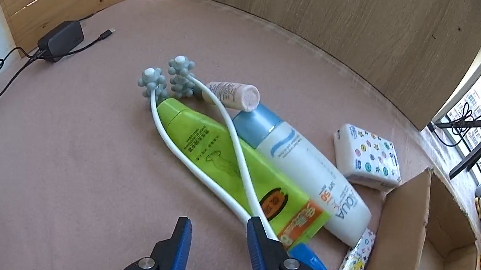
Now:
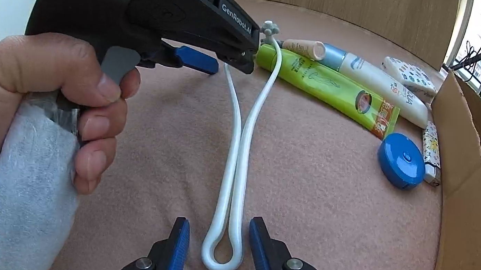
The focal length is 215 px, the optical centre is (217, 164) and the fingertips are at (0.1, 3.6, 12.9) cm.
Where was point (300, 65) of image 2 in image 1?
[198, 140]
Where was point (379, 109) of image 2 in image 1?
[295, 214]
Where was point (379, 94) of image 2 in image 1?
[305, 194]
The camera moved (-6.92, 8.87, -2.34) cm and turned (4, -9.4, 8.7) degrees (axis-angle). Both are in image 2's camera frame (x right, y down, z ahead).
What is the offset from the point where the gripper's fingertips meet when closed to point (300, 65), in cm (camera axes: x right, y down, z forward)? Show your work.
Same point in image 1: (198, 140)
Lens distortion: too large to triangulate
Depth by eye ~ 18.1 cm
Right of the camera ~ 8.0 cm
Down from the camera ~ -9.6 cm
From the fingertips = (right, down, depth) - fingertips = (8.0, -9.6, 18.1) - (0.1, 3.6, 12.9) = (7.9, -13.2, 5.2) cm
Would closing now pinch that exact spot? no
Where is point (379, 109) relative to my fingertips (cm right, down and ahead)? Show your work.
Same point in image 1: (295, 214)
Lens distortion: too large to triangulate
Depth by eye ~ 15.3 cm
Right of the camera ~ 15.1 cm
Down from the camera ~ -5.2 cm
From the fingertips = (right, down, depth) - fingertips = (15.1, -5.2, 15.3) - (0.1, 3.6, 12.9) = (15.0, -8.8, 2.4) cm
Would closing now pinch that exact spot? no
